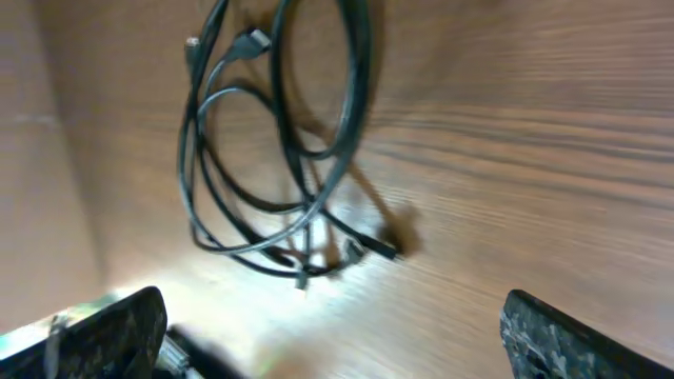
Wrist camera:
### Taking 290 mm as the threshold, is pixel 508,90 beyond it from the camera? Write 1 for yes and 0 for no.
0

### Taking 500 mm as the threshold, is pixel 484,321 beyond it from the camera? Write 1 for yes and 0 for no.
0

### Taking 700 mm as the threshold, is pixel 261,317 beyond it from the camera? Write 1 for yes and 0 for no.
0

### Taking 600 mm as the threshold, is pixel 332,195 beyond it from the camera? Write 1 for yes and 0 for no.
0

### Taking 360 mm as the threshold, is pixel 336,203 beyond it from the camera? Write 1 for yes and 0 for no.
0

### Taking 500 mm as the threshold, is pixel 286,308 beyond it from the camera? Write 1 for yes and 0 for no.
0

